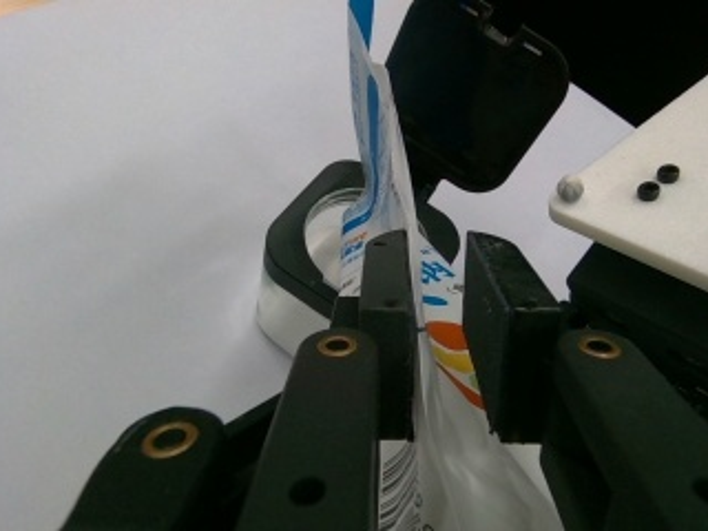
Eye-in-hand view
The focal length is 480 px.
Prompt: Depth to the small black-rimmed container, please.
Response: Approximately 200 mm

